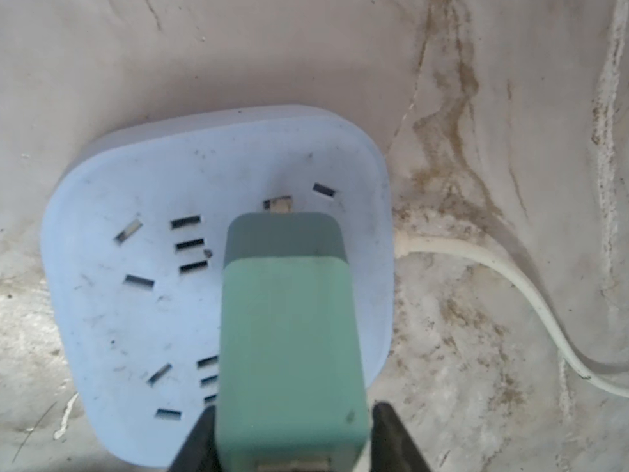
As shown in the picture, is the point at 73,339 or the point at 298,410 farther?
the point at 73,339

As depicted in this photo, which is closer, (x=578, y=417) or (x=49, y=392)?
(x=49, y=392)

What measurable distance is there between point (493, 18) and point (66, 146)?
0.15 m

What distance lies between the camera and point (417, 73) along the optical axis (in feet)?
0.49

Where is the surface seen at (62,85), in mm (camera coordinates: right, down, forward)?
(-72, -40, 116)

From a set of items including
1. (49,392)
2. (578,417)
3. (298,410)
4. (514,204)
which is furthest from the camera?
(578,417)

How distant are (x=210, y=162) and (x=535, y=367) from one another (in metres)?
0.20

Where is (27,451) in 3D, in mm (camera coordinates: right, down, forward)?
(-100, 69, 155)

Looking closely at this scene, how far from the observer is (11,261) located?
129 millimetres

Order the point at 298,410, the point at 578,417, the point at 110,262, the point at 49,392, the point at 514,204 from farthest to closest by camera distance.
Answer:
the point at 578,417, the point at 514,204, the point at 49,392, the point at 110,262, the point at 298,410

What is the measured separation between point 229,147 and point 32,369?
0.10 m

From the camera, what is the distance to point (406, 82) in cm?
15.1

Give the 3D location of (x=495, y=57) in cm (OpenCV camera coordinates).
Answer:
(6.8, -6.3, 15.9)

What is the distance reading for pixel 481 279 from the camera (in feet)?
0.65

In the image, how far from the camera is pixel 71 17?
0.11 meters

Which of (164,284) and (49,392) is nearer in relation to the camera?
(164,284)

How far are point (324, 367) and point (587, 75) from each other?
16.9cm

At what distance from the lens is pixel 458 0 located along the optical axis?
0.15 metres

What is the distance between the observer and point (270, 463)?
7.5cm

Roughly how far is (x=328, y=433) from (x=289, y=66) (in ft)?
0.34

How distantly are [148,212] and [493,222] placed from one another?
142 millimetres

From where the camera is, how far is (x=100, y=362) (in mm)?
119

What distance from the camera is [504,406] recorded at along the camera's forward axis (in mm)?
234
